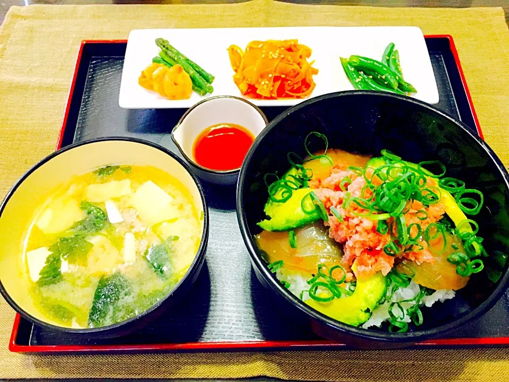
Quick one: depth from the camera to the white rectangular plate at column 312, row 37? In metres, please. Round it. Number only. 0.45
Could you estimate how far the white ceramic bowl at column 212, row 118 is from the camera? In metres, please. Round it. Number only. 0.40
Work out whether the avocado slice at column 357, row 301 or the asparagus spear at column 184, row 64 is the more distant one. asparagus spear
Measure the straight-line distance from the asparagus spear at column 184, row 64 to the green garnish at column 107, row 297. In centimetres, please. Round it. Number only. 22
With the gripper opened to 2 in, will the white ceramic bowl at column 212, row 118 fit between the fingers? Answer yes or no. No.
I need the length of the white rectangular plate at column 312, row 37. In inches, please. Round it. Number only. 10
